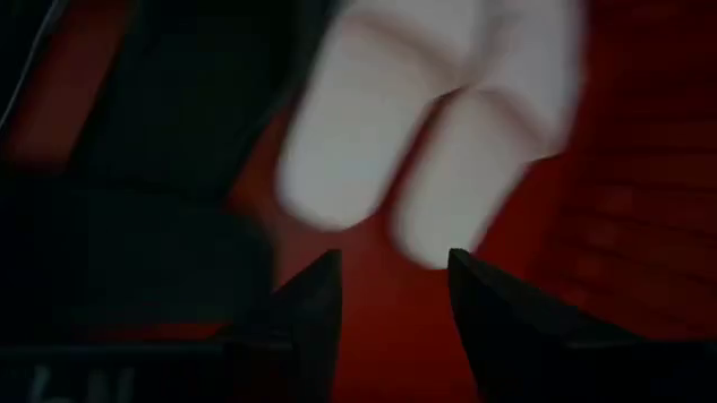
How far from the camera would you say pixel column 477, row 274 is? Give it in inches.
3.4 inches from the camera.

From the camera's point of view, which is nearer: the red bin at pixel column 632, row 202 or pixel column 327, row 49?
The nearer one is pixel column 327, row 49.

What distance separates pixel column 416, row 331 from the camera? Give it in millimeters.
Roughly 290 millimeters from the viewpoint.

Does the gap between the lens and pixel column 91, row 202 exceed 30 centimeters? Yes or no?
No

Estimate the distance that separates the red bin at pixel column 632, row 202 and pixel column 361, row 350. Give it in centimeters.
Around 25.7 centimeters, point to point.

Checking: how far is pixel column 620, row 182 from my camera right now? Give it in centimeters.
About 31.7 centimeters.

